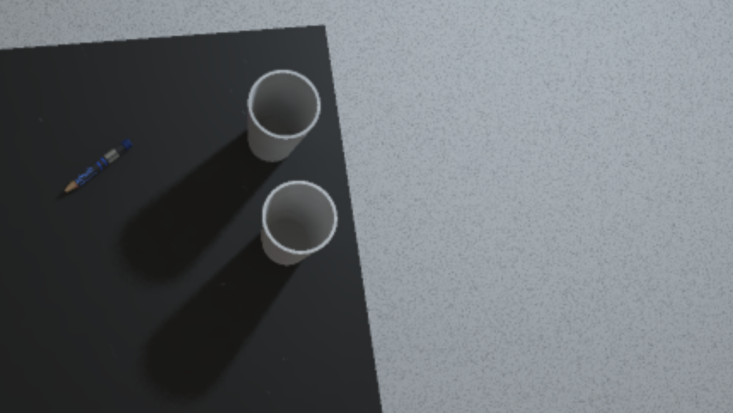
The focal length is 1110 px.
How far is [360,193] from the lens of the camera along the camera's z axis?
2129mm

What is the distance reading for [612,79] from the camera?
2.300m

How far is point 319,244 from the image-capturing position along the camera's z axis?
1125 millimetres

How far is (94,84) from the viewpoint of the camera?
1.211 meters

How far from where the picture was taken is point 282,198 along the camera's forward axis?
1148 millimetres

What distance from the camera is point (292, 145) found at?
116.8 centimetres

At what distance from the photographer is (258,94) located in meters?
1.159

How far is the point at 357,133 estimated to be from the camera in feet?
7.085

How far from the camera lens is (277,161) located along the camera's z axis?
1.230 m
